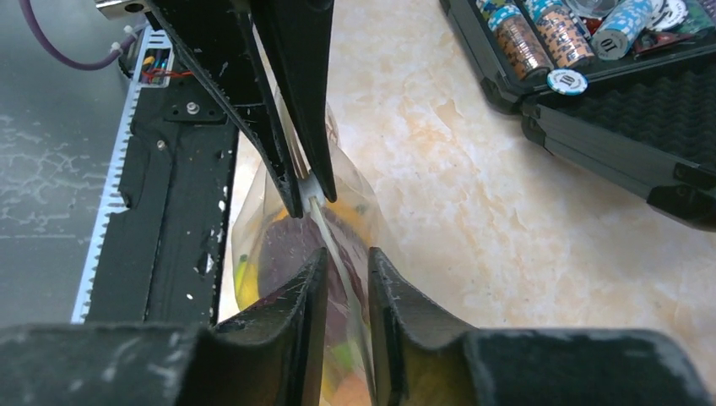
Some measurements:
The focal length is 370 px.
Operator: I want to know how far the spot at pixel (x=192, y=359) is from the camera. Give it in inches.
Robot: I'd estimate 1.2in.
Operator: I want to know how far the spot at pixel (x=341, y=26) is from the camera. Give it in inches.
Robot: I'd estimate 18.7in.
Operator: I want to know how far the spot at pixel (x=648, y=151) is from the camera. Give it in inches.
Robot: I'd estimate 10.0in.
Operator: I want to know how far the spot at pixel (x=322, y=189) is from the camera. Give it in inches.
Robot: I'd estimate 5.5in.
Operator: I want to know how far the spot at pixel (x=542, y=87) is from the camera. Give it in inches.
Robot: I'd estimate 15.3in.
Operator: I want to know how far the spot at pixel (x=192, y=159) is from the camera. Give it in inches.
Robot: I'd estimate 15.7in.
